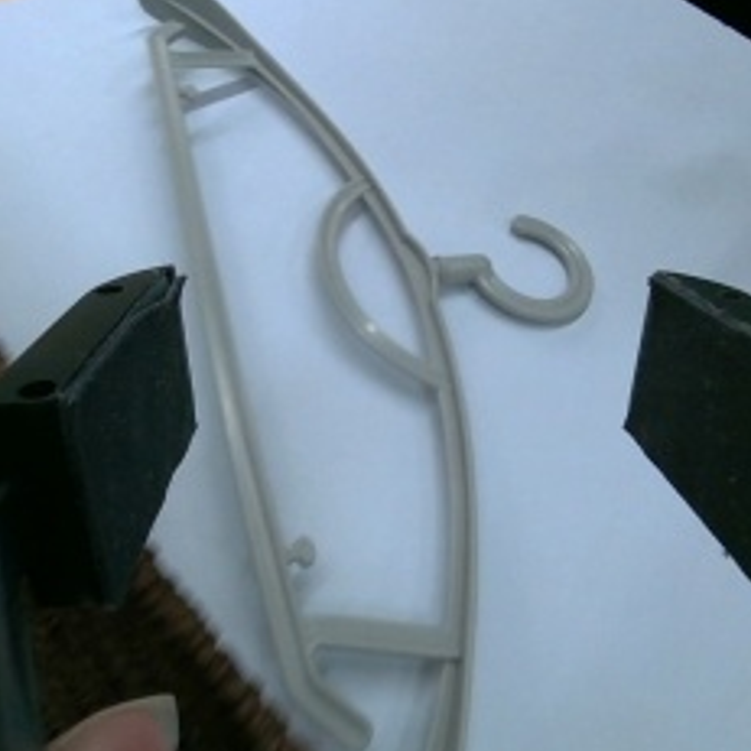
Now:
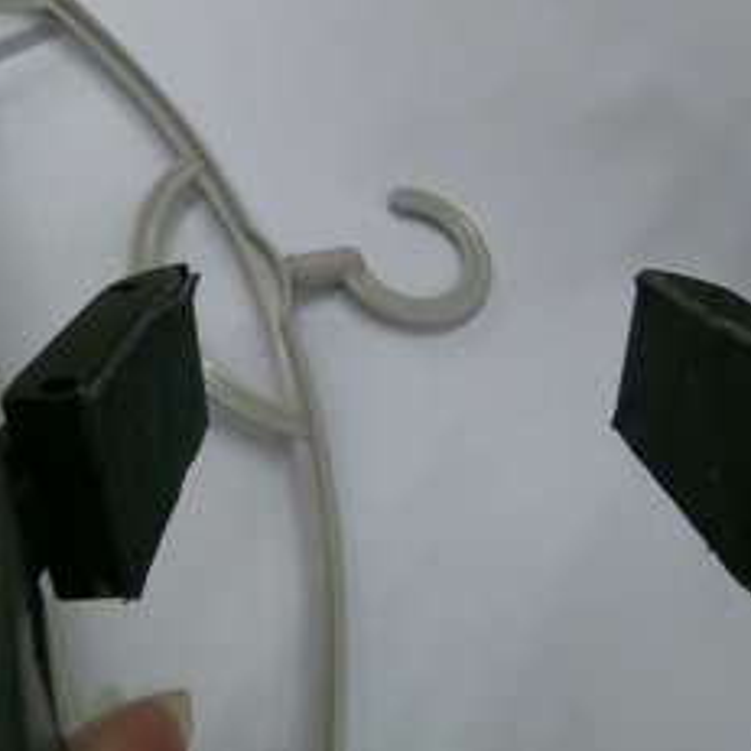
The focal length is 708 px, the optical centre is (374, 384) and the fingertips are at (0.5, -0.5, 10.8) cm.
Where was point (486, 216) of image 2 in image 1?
[589, 242]
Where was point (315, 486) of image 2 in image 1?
[454, 425]
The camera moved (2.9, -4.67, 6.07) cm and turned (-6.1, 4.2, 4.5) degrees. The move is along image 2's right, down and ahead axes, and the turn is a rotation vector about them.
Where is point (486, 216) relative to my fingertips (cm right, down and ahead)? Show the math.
Match in image 1: (589, 242)
Lens distortion: small
Without the rotation = (589, 242) rotated by (6.1, -4.2, -4.5) degrees = (524, 150)
Parallax in y = 150 - 216 = -66 px
Pixels from centre = 150 - 384 = -234 px
Depth = (focal length * move down - pixels from centre * move ahead) / parallax = (708 * (-4.67) - (-234) * 6.07) / (-66) = (-3306.36 - (-1420.38)) / (-66) = -1885.98 / (-66) = 28.6 cm
Right of the camera = (x - centre x) * depth / focal length = (486 - 374) * 28.6 / 708 = 4.5 cm
Down from the camera = (y - centre y) * depth / focal length = (216 - 384) * 28.6 / 708 = -6.8 cm
Offset = (right, down, depth) - fingertips = (4.5, -6.8, 28.6) - (0.5, -0.5, 10.8) = (4.0, -6.3, 17.8) cm
Between the fingers? no
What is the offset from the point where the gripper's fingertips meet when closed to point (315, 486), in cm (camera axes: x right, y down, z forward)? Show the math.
Match in image 1: (454, 425)
Lens distortion: small
Without the rotation = (454, 425) rotated by (6.1, -4.2, -4.5) degrees = (402, 345)
Parallax in y = 345 - 486 = -141 px
Pixels from centre = 345 - 384 = -39 px
Depth = (focal length * move down - pixels from centre * move ahead) / parallax = (708 * (-4.67) - (-39) * 6.07) / (-141) = (-3306.36 - (-236.73)) / (-141) = -3069.63 / (-141) = 21.8 cm
Right of the camera = (x - centre x) * depth / focal length = (315 - 374) * 21.8 / 708 = -1.8 cm
Down from the camera = (y - centre y) * depth / focal length = (486 - 384) * 21.8 / 708 = 3.1 cm
Offset = (right, down, depth) - fingertips = (-1.8, 3.1, 21.8) - (0.5, -0.5, 10.8) = (-2.3, 3.6, 11.0) cm
Between the fingers? no
